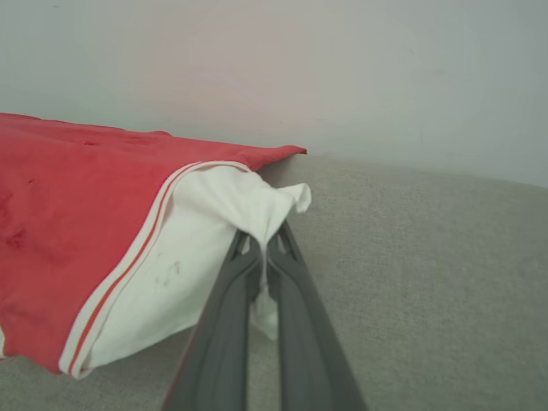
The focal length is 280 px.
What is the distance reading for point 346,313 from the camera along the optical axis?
0.629 feet

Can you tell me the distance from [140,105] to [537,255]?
63.1 cm

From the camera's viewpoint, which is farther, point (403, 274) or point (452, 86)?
point (452, 86)

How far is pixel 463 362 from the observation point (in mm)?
172

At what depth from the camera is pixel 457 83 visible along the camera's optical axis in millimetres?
391

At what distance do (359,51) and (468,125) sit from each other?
0.647 ft

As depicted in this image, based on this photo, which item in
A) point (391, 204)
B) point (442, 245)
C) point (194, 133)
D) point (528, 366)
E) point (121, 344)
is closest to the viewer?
point (121, 344)

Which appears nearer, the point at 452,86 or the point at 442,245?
the point at 442,245

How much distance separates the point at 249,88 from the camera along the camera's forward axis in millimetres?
471

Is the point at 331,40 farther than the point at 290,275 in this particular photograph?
Yes

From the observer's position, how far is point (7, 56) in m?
0.556

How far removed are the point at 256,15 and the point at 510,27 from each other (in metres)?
0.327

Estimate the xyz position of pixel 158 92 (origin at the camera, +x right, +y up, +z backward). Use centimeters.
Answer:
(-22.2, 21.6, -52.0)

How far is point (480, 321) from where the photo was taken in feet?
0.626

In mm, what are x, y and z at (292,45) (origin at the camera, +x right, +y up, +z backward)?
(27, 239, -413)

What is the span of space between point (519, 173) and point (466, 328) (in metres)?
0.388

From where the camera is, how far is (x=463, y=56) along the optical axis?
369mm

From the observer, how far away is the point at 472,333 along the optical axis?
18.4cm

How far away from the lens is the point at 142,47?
0.469 m

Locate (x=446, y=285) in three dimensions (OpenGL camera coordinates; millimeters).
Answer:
(127, -59, -211)

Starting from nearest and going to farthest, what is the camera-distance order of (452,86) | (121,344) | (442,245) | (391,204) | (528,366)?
(121,344)
(528,366)
(442,245)
(391,204)
(452,86)

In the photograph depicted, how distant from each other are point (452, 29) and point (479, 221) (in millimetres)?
258

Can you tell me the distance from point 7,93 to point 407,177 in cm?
89.8
